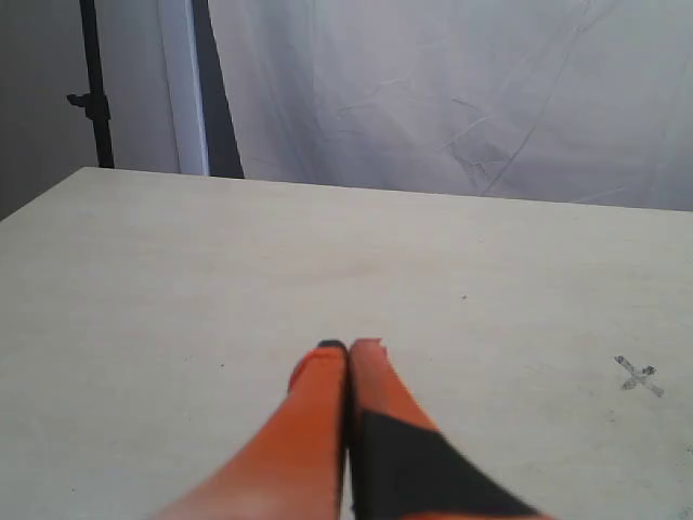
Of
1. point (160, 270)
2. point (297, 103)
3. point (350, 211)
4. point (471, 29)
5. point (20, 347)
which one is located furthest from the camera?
point (297, 103)

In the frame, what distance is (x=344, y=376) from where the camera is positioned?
98 millimetres

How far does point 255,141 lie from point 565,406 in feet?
2.119

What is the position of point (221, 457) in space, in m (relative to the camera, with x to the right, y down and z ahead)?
(-0.075, 0.135, 0.327)

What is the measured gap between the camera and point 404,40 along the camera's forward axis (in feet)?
2.413

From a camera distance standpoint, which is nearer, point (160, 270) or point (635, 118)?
point (160, 270)

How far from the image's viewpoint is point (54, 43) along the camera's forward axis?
0.934 m

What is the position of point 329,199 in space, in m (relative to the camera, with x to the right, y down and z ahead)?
(-0.018, -0.045, 0.660)

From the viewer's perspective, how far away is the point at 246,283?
0.492 m

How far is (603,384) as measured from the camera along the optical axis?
1.289ft

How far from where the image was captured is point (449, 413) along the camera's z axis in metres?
0.363

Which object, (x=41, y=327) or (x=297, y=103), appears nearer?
(x=41, y=327)

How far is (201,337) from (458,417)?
204mm

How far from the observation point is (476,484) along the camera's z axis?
67 millimetres

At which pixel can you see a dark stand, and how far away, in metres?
(95, 99), 0.749 metres

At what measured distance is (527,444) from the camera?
13.49 inches

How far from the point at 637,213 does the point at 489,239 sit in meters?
0.214

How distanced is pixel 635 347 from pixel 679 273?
0.153 m
